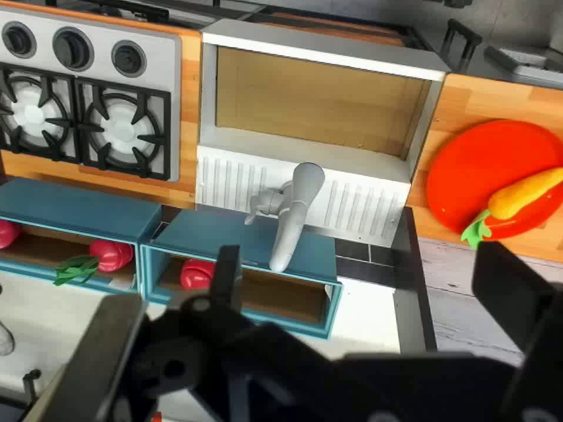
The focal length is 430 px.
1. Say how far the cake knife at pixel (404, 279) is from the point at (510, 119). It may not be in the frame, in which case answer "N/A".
N/A
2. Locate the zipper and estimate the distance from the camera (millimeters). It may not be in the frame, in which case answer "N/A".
N/A
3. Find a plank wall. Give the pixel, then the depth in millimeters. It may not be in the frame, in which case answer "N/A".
(454, 296), 593mm
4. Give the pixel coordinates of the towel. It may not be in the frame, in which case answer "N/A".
N/A
